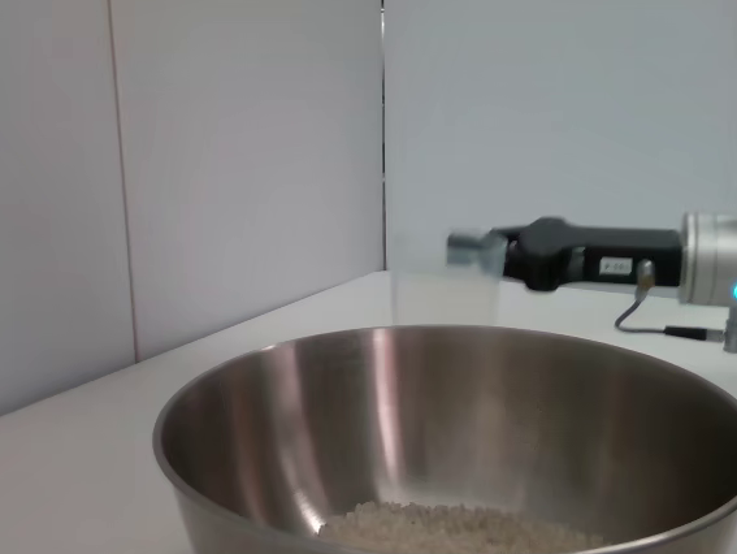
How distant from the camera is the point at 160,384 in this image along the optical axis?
0.59 meters

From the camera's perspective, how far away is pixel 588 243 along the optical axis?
18.50 inches

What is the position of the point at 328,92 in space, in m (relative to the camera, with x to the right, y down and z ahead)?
(-0.042, -0.194, 0.832)

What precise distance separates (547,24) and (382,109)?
21.0 cm

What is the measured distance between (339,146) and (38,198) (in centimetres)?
37.9

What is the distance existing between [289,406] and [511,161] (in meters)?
0.56

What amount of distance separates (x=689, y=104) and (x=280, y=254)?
429 mm

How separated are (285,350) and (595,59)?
565 mm

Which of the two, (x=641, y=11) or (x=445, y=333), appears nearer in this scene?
(x=445, y=333)

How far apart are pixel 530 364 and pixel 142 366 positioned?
35.5 centimetres

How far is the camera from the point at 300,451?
381 millimetres

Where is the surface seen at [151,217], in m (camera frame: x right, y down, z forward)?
(-0.174, -0.048, 0.639)

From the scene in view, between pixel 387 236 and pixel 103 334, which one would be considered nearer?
pixel 103 334

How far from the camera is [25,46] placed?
52.6cm

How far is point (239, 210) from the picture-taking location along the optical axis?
0.73 metres

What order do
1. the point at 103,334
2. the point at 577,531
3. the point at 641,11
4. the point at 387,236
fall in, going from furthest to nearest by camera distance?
the point at 387,236
the point at 641,11
the point at 103,334
the point at 577,531

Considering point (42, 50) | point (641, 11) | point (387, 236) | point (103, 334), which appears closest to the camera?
point (42, 50)

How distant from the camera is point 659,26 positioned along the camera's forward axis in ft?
2.54

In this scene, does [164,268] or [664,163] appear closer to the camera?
[164,268]

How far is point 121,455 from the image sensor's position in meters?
0.48

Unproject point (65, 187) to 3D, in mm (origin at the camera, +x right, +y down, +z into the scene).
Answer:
(-214, -63, 567)

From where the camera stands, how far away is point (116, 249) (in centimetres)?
61.3

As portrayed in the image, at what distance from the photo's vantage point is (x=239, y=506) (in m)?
0.34
